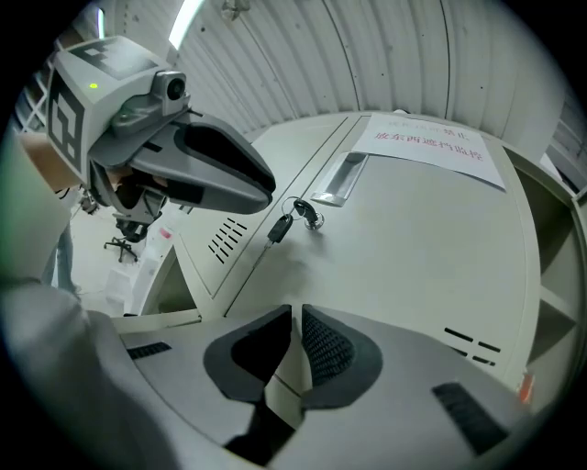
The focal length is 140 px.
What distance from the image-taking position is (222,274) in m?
0.16

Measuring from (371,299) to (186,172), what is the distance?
0.15 metres

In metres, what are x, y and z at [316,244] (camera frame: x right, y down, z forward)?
(0.020, 0.008, 0.132)

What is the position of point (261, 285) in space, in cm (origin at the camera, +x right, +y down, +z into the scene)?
(-3.4, 5.0, 13.5)

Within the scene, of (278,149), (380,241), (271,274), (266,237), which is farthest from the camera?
(278,149)

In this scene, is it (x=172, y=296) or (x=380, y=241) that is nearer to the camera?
(x=380, y=241)

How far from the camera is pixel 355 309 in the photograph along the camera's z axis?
0.09m

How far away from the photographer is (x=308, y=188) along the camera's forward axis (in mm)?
175

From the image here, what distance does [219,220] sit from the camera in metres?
0.23

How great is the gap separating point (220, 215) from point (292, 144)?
0.20 m

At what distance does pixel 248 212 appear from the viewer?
11.5 centimetres

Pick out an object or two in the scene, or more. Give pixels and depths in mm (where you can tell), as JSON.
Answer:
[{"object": "handle", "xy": [339, 178], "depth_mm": 161}, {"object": "key", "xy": [280, 229]}]

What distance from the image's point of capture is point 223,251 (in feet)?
0.61

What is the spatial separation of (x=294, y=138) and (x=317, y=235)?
10.33 inches

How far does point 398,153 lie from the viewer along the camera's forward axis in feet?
0.47

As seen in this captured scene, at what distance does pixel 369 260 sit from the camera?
0.11 metres

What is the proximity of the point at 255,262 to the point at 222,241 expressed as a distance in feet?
0.27

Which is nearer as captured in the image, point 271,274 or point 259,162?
point 259,162
